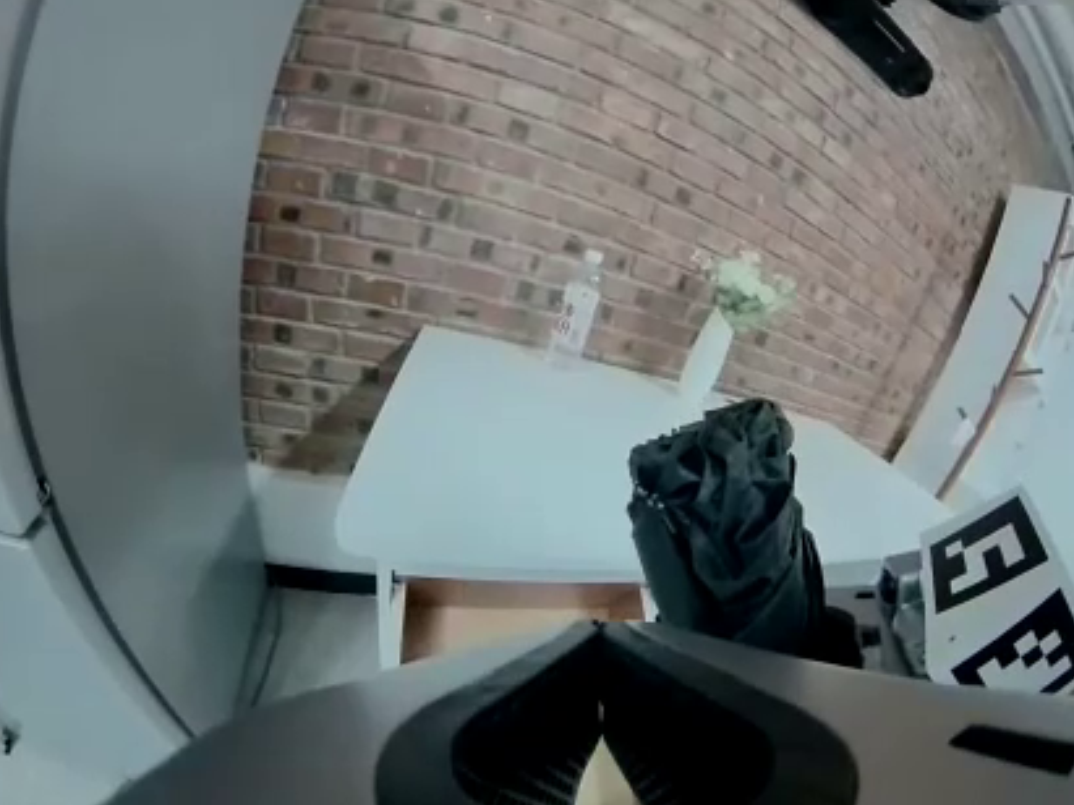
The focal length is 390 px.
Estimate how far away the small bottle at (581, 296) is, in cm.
70.7
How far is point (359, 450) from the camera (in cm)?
81.5
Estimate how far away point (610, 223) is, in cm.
74.6
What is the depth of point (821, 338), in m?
1.06
